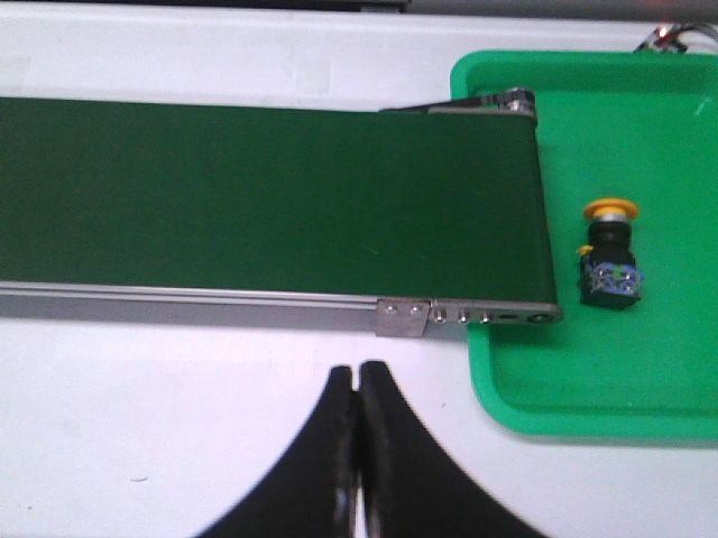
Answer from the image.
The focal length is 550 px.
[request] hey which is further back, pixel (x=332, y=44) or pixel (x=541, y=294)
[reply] Pixel (x=332, y=44).
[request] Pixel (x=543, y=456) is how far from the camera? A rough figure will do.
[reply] 14 in.
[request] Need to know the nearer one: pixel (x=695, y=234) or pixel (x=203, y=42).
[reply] Pixel (x=695, y=234).
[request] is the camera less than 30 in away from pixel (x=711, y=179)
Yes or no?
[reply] Yes.
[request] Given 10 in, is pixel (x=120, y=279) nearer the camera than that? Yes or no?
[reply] No.
